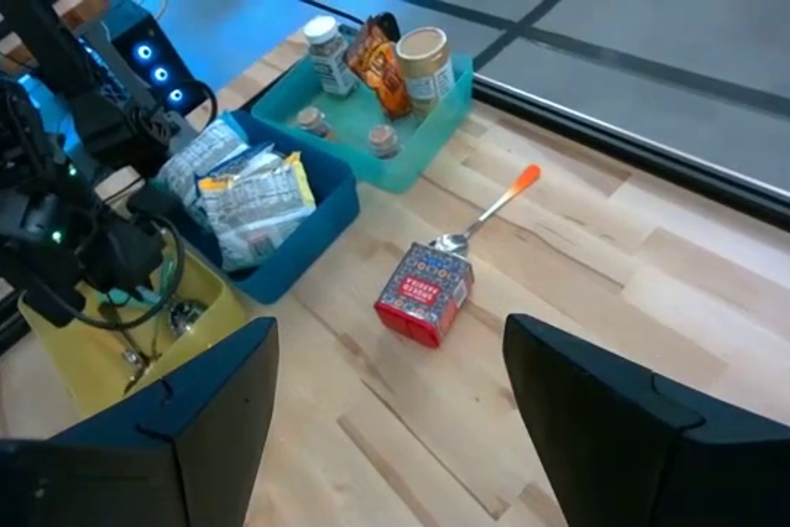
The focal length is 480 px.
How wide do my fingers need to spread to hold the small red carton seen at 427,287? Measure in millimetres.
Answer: 72 millimetres
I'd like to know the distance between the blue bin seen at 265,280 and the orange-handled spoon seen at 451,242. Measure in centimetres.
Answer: 20.2 centimetres
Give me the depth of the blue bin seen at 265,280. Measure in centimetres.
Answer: 51.0 centimetres
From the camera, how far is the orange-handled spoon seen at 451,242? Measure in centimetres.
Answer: 50.7 centimetres
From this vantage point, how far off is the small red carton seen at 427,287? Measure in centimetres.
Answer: 44.7 centimetres
